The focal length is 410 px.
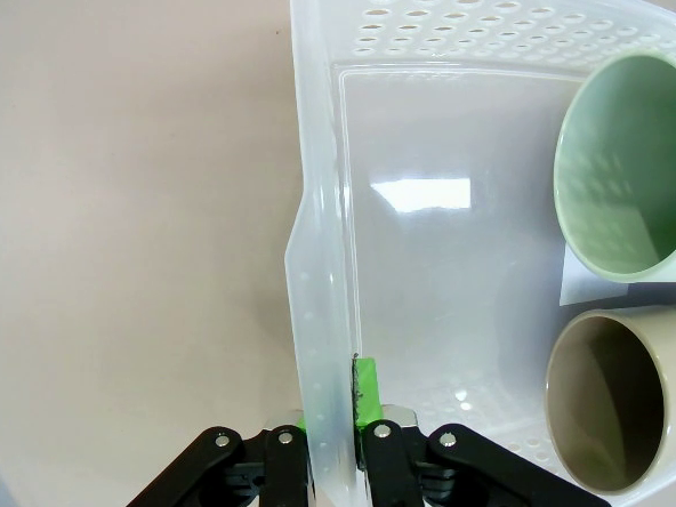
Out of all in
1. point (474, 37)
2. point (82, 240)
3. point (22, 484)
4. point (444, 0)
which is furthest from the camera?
point (22, 484)

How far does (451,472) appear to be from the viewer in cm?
8.8

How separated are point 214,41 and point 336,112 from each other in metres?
0.07

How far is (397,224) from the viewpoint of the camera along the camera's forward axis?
19.1 centimetres

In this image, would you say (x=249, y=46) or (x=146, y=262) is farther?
(x=146, y=262)

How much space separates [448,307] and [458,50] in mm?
122

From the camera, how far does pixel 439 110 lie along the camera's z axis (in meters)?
0.18

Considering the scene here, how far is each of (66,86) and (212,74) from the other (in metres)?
0.09

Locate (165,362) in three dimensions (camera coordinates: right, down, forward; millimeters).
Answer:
(-99, 62, 217)

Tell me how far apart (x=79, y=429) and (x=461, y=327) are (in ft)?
0.87

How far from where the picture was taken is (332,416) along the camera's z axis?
4.14 inches

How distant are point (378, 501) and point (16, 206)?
0.25 meters

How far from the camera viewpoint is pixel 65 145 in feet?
0.60

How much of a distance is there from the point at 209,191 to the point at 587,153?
17.5 centimetres

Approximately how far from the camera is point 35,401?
0.765 ft

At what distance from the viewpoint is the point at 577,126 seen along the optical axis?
0.15 metres

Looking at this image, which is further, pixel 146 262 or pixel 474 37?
pixel 146 262

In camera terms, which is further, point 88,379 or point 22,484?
point 22,484

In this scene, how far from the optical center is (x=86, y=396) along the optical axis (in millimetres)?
228

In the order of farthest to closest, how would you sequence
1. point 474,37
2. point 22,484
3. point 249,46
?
point 22,484 > point 249,46 > point 474,37

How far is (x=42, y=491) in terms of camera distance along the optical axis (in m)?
0.27

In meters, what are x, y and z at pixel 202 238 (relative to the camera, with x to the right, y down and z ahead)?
(-0.067, -0.008, 0.197)

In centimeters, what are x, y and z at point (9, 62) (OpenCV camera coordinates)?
(-19.4, -11.5, 17.0)
